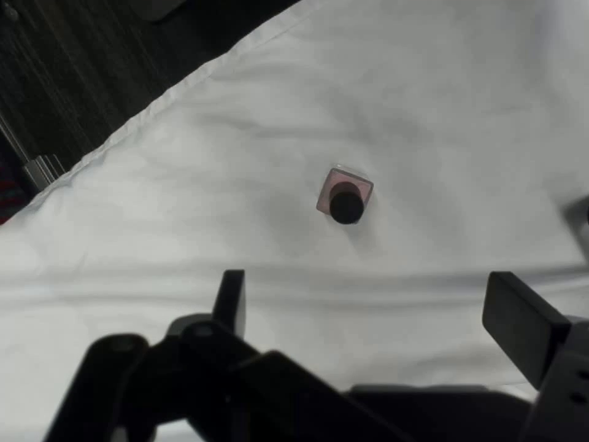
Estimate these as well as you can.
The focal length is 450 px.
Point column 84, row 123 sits 1209 millimeters from the camera.
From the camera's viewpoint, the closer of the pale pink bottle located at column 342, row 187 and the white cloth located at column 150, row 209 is the pale pink bottle.
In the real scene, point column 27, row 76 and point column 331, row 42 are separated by 1209 millimeters, point to point.
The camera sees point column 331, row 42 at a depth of 284 millimeters.
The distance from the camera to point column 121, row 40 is 1153 millimeters.
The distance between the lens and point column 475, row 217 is 299 millimeters.
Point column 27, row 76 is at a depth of 1196 millimeters.
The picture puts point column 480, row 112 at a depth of 286 millimeters.
